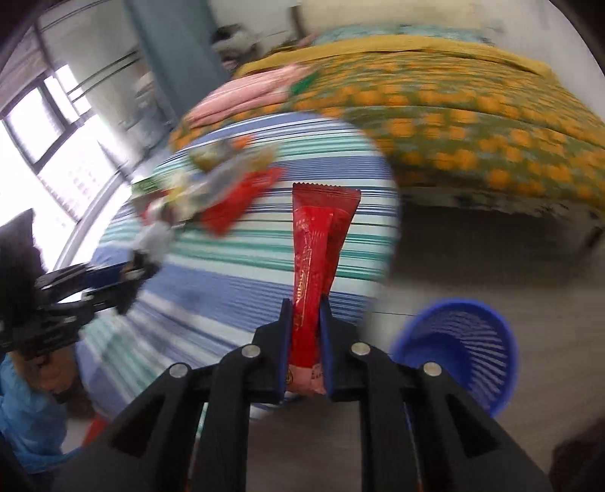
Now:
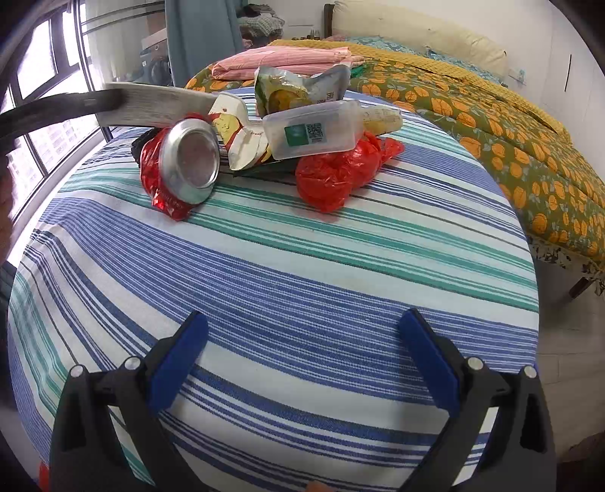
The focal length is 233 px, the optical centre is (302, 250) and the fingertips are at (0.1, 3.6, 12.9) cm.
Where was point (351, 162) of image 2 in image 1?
[231, 201]
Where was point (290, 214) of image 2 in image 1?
[205, 239]
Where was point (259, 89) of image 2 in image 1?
[193, 162]
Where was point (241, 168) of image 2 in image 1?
[188, 218]
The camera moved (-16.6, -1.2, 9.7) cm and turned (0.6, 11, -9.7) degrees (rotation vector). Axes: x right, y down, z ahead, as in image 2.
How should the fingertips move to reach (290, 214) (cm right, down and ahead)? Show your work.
Same point in image 1: (205, 239)
Lens distortion: too large to triangulate
Depth: about 15.9 cm
Right of the camera = (x - centre x) * depth / focal length = (290 - 302) * 15.9 / 233 = -0.8 cm
Down from the camera = (y - centre y) * depth / focal length = (214 - 250) * 15.9 / 233 = -2.5 cm
Offset = (right, down, depth) - fingertips = (-0.8, -2.5, 15.9) - (0.1, 3.6, 12.9) = (-0.9, -6.1, 3.0) cm
Would the fingertips close on that exact spot? no
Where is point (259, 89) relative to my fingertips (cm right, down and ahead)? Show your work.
Same point in image 1: (193, 162)
Lens distortion: too large to triangulate
Depth: about 18.4 cm
Right of the camera: about -4.1 cm
Down from the camera: about -15.6 cm
Offset = (right, down, depth) - fingertips = (-4.1, -15.6, 18.4) - (0.1, 3.6, 12.9) = (-4.2, -19.2, 5.5) cm
Would the fingertips close on that exact spot? no
